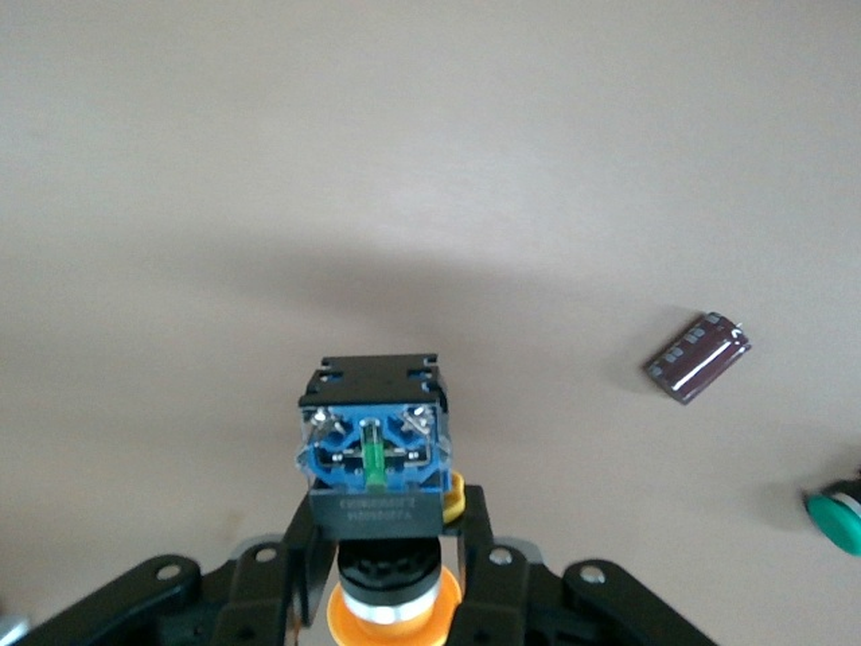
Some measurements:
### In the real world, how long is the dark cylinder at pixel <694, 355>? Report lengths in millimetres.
55 millimetres end to end.

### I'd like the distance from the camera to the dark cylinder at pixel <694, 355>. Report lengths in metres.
Approximately 0.297 metres.

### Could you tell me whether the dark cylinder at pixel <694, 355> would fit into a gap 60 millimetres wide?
Yes

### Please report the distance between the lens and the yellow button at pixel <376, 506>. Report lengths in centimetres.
About 12.9 centimetres from the camera.

